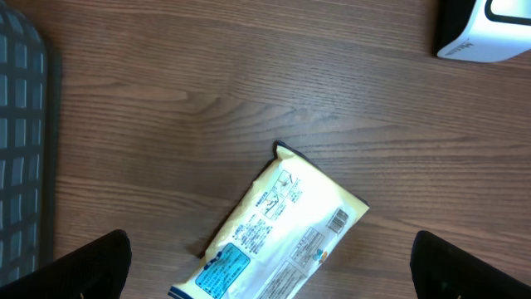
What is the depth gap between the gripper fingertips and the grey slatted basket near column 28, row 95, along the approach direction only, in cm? 18.2 cm.
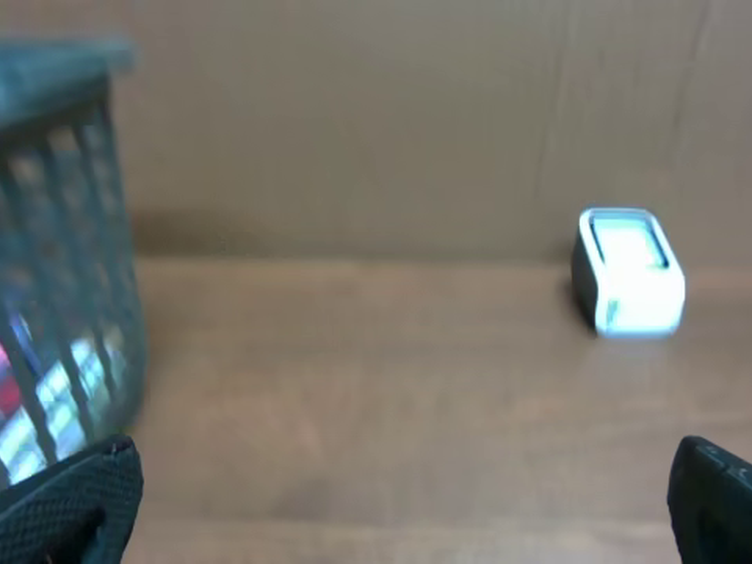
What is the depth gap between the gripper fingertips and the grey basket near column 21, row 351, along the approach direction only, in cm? 15.6 cm.
